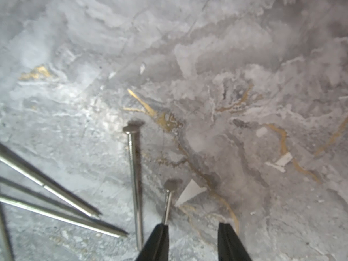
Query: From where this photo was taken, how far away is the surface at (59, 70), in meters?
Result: 0.081 m.
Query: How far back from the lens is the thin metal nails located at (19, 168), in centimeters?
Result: 9.8 cm.
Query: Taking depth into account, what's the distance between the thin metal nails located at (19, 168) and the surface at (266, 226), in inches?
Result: 5.1 in.
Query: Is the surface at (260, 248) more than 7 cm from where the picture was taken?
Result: Yes.
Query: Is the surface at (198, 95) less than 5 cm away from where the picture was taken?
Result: No.
